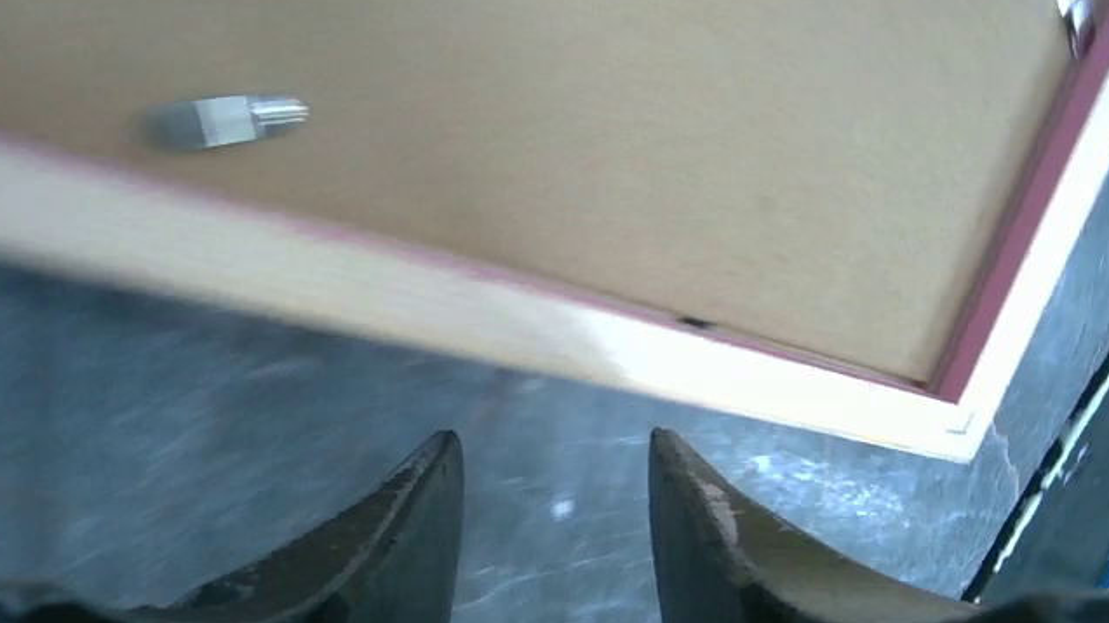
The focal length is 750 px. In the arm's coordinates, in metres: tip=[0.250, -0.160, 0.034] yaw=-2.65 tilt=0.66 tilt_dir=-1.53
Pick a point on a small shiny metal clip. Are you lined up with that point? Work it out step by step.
Small shiny metal clip: at (1075, 4)
Spot straight below the gripper: (515, 403)
Offset right in the image ≈ 0.140 m
Offset up in the image ≈ 0.090 m
Image right, in the arm's axes = (cos(yaw), sin(yaw)) = (cos(-2.65), sin(-2.65)) = (-0.882, -0.472)
Image up, in the arm's axes = (-sin(yaw), cos(yaw)) = (0.472, -0.882)
Move = offset right × image right + offset up × image up = 0.140 × (-0.882, -0.472) + 0.090 × (0.472, -0.882) = (-0.081, -0.145) m
New position = tip + move = (0.250, -0.160) + (-0.081, -0.145) = (0.169, -0.305) m
Length of the move = √((-0.081)² + (-0.145)²) = 0.166 m
Lined up (within 0.02 m)? 0.166 ≥ 0.02, so no
